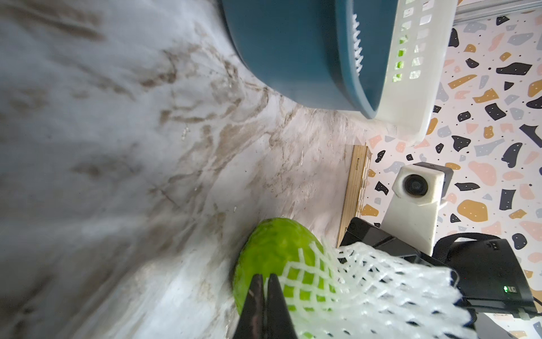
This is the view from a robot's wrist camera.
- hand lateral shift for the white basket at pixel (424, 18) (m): 0.13 to the right
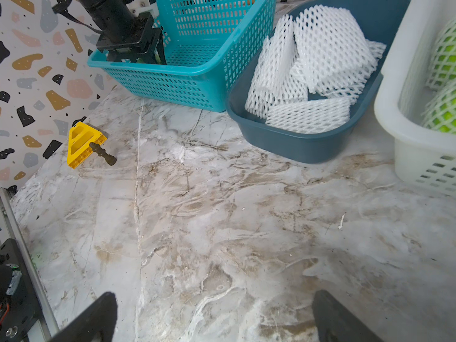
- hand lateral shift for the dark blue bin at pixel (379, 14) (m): 0.22 to the right
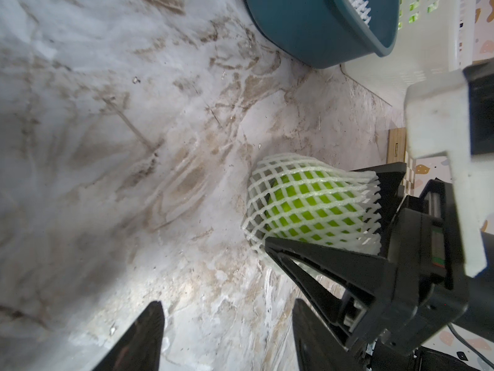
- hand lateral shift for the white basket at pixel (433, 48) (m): 0.18 to the right
